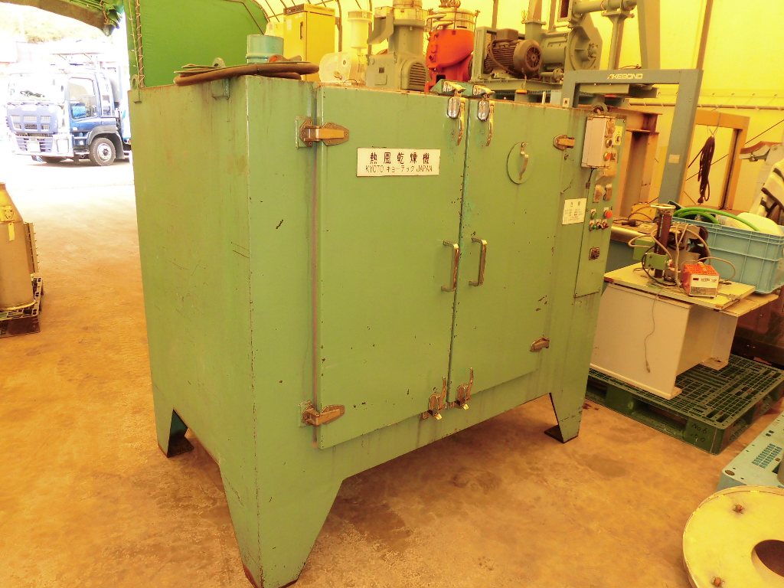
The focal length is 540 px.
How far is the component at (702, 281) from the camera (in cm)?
293.7
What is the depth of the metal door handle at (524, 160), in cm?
195.6
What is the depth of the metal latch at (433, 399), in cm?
197.2
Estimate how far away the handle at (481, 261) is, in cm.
191.2
